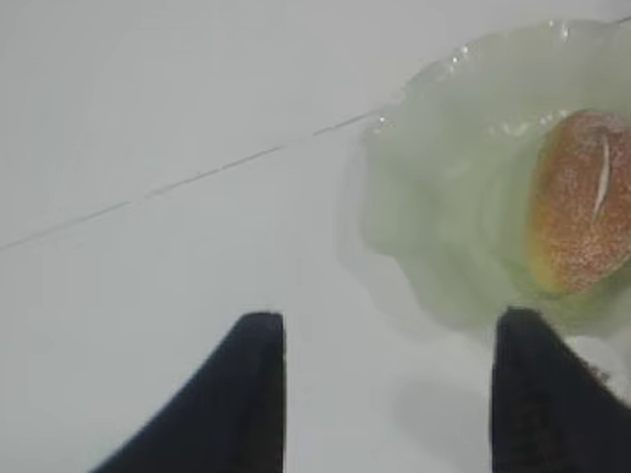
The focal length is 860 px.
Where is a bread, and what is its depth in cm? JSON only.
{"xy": [598, 178], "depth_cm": 45.6}
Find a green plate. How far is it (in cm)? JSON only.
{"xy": [452, 148], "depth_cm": 55.5}
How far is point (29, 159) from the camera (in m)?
0.698
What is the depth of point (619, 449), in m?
0.083
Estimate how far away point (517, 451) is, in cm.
10.3
